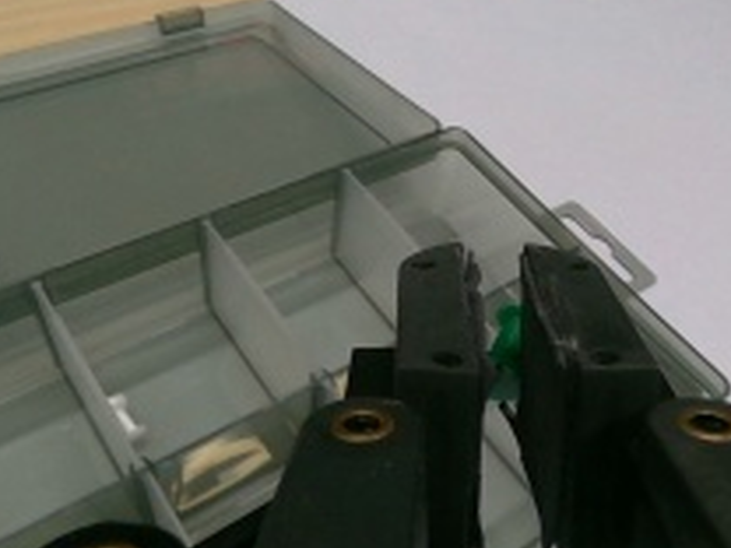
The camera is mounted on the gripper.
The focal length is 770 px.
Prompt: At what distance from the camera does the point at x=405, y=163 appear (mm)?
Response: about 266 mm

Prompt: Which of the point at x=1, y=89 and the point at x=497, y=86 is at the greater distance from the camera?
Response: the point at x=497, y=86

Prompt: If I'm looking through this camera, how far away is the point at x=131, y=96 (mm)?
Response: about 309 mm

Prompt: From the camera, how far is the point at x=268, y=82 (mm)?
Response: about 323 mm

